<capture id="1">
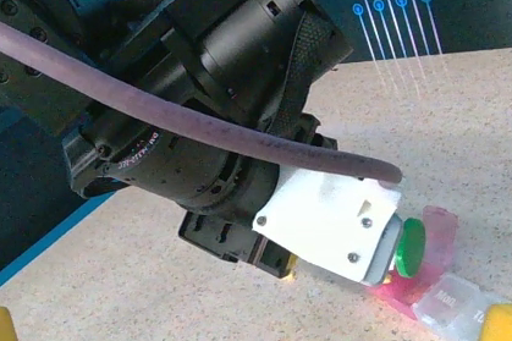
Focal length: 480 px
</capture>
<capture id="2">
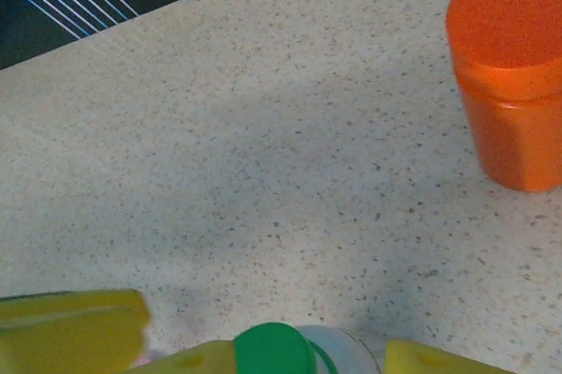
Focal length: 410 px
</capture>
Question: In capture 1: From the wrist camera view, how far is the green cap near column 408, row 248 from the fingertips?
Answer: approximately 20.8 centimetres

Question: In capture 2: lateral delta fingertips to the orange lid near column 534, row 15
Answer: right: 7.0 centimetres

